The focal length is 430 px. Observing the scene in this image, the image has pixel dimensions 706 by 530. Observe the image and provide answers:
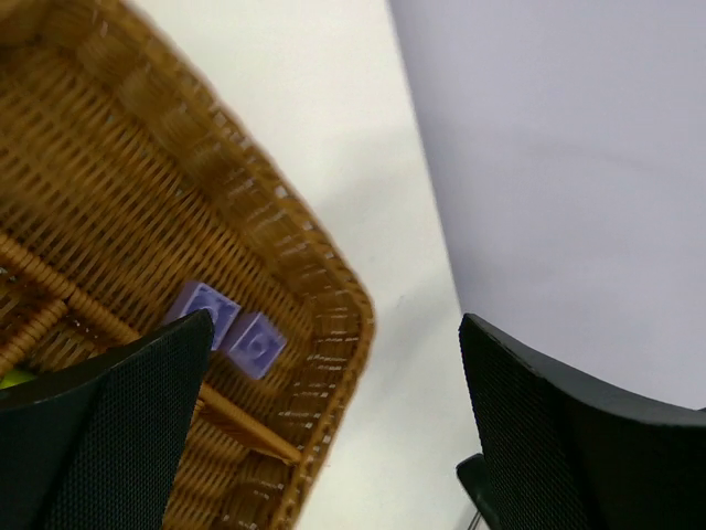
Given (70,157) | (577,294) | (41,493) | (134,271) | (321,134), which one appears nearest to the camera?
(41,493)

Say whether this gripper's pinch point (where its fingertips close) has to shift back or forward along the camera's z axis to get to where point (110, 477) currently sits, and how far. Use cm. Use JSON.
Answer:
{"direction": "back", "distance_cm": 6.1}

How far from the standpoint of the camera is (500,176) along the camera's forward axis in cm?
51.3

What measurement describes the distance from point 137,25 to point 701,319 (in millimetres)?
556

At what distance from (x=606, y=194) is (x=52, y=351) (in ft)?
1.640

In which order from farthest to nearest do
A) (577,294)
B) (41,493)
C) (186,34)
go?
1. (577,294)
2. (186,34)
3. (41,493)

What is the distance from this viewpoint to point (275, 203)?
27.5 cm

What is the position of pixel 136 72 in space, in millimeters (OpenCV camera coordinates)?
(-114, -103, 226)

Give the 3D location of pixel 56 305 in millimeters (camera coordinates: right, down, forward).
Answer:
(-125, 16, 181)

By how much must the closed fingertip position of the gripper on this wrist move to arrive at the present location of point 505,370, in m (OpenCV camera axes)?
(0.044, 0.007, -0.044)

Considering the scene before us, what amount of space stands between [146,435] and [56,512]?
2.8cm

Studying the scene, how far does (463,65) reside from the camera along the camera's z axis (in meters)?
0.488

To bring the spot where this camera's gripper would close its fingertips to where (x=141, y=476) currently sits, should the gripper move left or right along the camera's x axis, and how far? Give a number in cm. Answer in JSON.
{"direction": "left", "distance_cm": 4.4}

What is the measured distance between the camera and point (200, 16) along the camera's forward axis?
29.6 cm

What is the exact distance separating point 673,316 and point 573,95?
26.0 centimetres

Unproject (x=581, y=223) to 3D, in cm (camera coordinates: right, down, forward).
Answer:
(25.8, -4.9, 48.0)

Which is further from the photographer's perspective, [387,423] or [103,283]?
[387,423]

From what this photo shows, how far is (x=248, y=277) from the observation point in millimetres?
311

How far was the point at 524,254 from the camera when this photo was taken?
20.96 inches

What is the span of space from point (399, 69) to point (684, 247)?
350 mm

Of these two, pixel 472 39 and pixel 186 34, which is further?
pixel 472 39

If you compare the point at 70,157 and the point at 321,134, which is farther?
the point at 321,134

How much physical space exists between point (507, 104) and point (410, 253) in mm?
197

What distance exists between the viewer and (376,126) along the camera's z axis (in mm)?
444

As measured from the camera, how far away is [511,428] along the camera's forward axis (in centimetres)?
10.2

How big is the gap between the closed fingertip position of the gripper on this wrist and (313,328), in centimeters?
20.6

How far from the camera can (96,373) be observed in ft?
0.292
